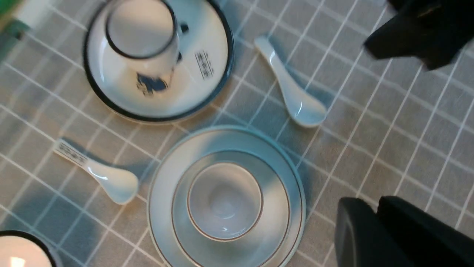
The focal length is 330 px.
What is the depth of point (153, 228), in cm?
37.8
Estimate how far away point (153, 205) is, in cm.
38.6
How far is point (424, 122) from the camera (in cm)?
43.0
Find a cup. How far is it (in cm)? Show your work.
Pixel: (142, 37)
Opposite edges: (106, 38), (179, 38)
Size in pixels = 179 - 106 = 73 px
Real size ≈ 7.8 cm
Distance from the camera = focal length · real size / size in pixels = 330 · 7.8 / 73 = 35.3 cm
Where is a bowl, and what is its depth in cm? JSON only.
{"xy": [224, 194], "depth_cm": 37.3}
